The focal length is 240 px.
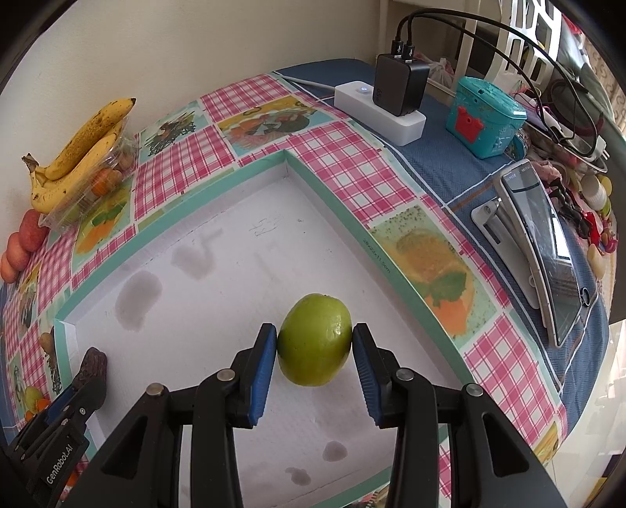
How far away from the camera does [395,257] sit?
0.17m

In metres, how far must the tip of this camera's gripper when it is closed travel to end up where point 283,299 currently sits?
0.04

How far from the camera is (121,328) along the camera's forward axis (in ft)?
0.50

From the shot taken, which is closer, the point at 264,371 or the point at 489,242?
the point at 264,371

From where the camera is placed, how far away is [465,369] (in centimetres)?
10.7

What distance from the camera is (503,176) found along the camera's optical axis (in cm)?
12.7

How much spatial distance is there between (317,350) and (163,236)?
154 mm

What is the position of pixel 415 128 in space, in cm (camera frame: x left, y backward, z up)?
(-11.0, -20.7, 14.9)

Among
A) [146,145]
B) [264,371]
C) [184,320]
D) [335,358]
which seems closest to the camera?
[264,371]

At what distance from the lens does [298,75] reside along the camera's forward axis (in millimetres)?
303

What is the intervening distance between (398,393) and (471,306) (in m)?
0.12

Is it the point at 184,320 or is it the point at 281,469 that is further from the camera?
the point at 184,320

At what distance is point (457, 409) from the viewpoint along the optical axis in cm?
6.1

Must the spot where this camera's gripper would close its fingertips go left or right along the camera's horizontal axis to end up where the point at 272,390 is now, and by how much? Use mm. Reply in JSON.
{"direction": "left", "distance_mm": 25}

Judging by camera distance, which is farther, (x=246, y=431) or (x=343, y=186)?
(x=343, y=186)

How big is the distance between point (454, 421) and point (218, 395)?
8.1cm

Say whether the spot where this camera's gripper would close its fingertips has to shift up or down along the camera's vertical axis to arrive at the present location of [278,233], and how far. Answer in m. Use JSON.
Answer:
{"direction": "up", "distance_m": 0.062}

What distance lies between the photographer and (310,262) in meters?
0.17

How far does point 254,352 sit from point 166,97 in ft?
1.41

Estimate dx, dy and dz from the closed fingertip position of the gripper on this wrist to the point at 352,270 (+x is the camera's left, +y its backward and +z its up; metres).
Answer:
(-0.026, -0.033, 0.035)

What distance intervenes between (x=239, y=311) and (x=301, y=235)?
7.0cm

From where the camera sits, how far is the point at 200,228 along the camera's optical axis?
7.23 inches

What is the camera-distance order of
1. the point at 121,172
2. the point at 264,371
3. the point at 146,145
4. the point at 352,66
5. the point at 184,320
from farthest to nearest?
the point at 352,66 → the point at 146,145 → the point at 121,172 → the point at 184,320 → the point at 264,371

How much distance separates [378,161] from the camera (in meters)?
0.20

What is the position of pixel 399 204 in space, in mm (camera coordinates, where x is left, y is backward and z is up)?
(-73, -186, 54)

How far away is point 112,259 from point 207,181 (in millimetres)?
113

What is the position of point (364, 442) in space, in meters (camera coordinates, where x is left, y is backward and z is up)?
(-0.033, -0.118, -0.108)
